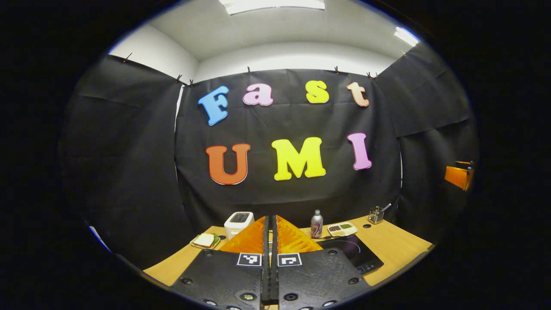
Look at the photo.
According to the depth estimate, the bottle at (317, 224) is 22.5 inches from the camera.
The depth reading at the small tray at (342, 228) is 23.2 inches.
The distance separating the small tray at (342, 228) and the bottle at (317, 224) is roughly 7.1 inches.
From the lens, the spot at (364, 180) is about 32.8 inches away.
